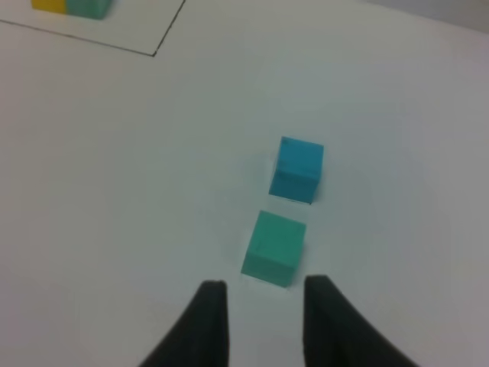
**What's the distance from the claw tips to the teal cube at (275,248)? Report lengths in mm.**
239mm

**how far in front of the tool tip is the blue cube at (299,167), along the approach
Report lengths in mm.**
283mm

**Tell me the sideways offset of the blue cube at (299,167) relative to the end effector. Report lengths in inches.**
right 1.8in

